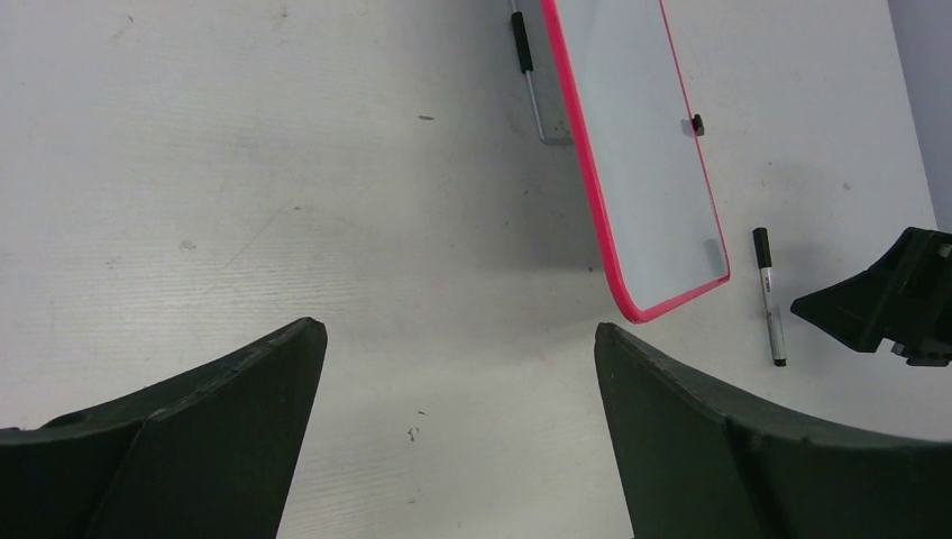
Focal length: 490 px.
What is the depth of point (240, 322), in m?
0.309
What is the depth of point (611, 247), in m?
0.208
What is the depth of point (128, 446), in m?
0.067
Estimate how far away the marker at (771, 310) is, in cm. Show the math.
Physical size ~ 14.2 cm
Opposite edges: (759, 227), (780, 366)
Size in pixels = sqrt((780 - 759)**2 + (366 - 227)**2) = 141 px
Distance from the camera = focal length * physical size / size in pixels = 490 * 14.2 / 141 = 49.3 cm
